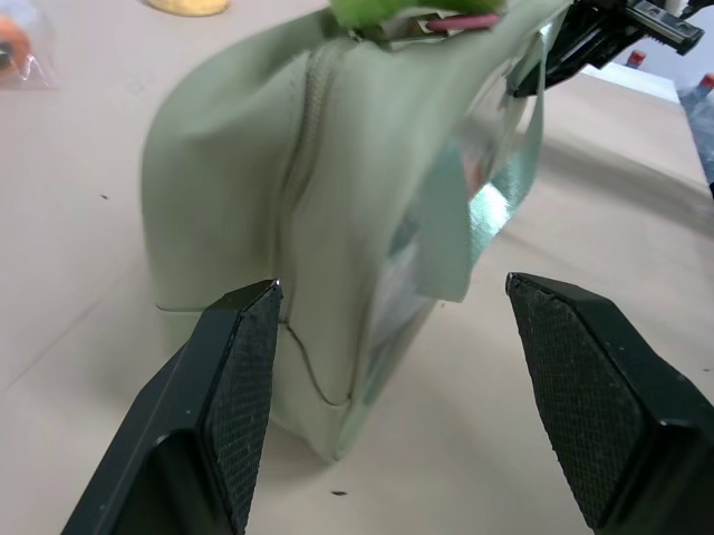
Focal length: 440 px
Query: Could you estimate how far the surface at (275, 79) is from the camera? A rough figure will do. Don't use digits.
Result: one hundred seven millimetres
Query: So how much further back is the surface at (681, 280) than the surface at (483, 36), then? A rough figure will do. Don't use digits.
Result: two hundred seven millimetres
Query: Which one is more distant from the lens: the surface at (671, 196) or the surface at (338, 55)?
Result: the surface at (671, 196)
Query: depth from camera for the surface at (266, 283)
A rough figure will do. Don't use digits.
Result: ninety-six millimetres
Query: What depth does the camera see the surface at (546, 244) at? A rough figure will do. Don't use digits.
Result: three hundred twenty-eight millimetres
Query: So how far is the surface at (275, 79) from the surface at (338, 55)? A rough figure will do. Don't use digits.
Result: seventeen millimetres
